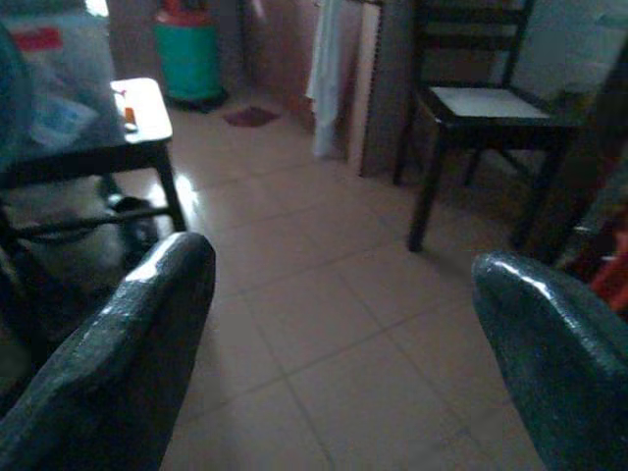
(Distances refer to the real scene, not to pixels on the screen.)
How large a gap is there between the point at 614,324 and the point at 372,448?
0.848m

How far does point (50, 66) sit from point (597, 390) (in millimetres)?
877

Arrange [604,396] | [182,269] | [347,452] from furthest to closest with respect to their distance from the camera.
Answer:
[347,452] > [182,269] > [604,396]

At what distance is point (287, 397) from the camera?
0.872m

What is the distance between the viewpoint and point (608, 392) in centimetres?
6.0

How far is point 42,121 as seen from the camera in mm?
745

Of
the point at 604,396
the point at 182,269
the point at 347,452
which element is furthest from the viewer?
the point at 347,452

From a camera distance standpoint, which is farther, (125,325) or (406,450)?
(406,450)

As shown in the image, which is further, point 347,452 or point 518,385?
point 347,452

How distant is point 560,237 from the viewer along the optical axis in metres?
0.857

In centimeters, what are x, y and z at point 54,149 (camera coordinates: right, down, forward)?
(-52.1, -16.6, 78.1)

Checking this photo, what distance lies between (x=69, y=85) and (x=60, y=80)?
0.015 metres

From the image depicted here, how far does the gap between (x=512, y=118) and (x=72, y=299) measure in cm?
120.6

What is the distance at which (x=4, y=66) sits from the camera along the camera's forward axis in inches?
16.45

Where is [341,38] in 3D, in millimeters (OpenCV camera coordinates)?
(79, -695, 1423)

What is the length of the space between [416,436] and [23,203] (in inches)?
38.61

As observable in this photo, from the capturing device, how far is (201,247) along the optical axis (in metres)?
0.094

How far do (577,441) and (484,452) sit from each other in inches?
35.03

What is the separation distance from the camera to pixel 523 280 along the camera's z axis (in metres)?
0.082

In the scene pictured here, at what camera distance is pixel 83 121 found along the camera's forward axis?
30.55 inches

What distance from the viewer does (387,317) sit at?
3.444ft

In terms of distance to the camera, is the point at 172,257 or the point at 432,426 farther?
the point at 432,426

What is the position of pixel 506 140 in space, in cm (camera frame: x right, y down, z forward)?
(48.7, -24.2, 104.1)
